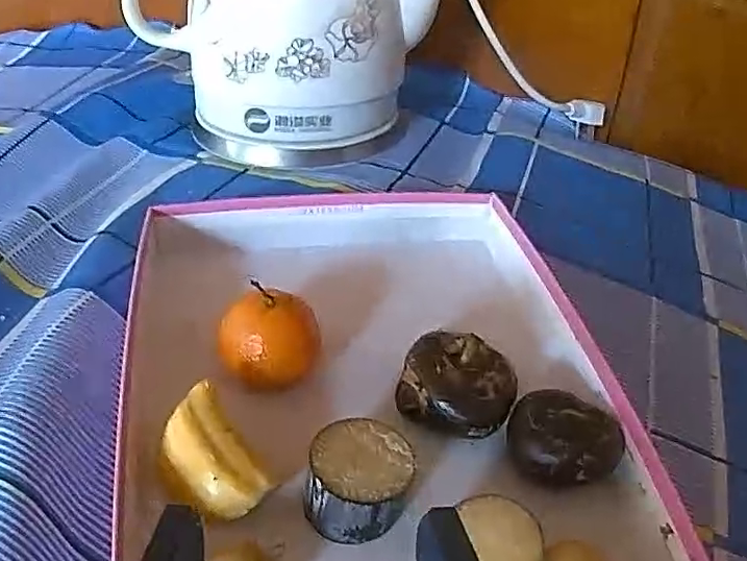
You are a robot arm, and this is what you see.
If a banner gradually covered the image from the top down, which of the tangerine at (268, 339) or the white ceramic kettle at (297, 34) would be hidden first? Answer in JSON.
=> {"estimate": "the white ceramic kettle"}
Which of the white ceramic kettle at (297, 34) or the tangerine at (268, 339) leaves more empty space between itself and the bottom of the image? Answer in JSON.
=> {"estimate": "the white ceramic kettle"}
